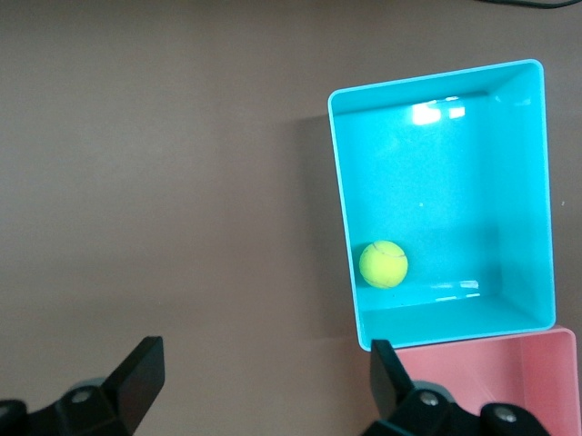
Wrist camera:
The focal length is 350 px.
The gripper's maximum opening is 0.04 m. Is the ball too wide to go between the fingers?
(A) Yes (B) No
(A) Yes
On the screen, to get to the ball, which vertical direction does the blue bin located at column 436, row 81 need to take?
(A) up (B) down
(B) down
